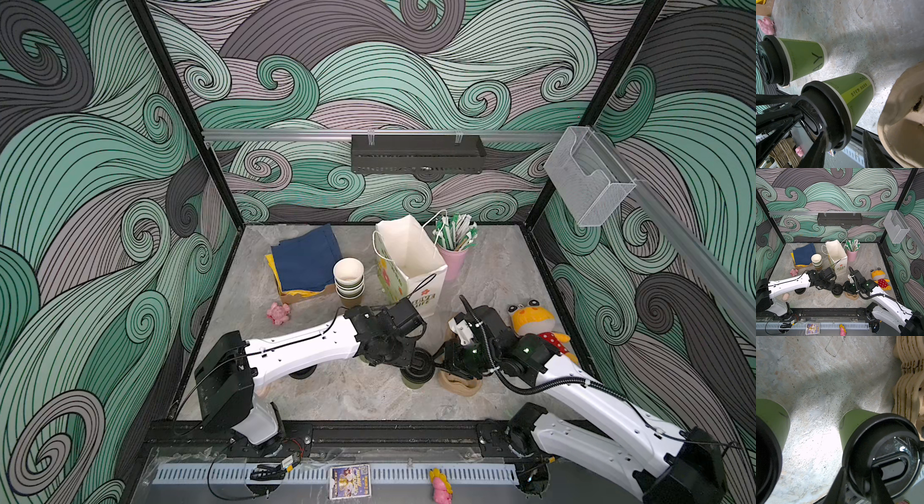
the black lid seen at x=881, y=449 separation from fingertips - 3.1cm.
